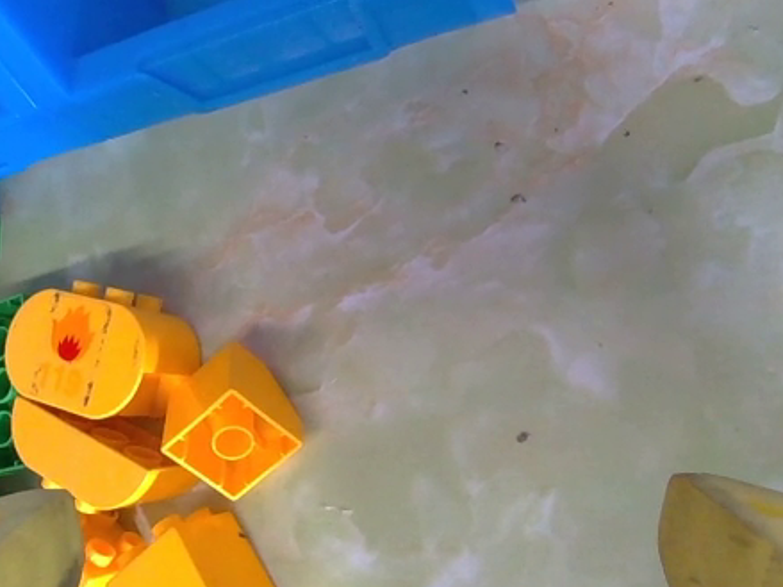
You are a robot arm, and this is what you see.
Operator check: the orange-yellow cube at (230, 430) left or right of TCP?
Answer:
left
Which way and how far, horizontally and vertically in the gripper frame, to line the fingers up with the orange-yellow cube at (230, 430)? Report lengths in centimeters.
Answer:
left 4.1, down 7.1
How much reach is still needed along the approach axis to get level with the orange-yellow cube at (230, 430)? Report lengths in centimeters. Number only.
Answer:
10.3
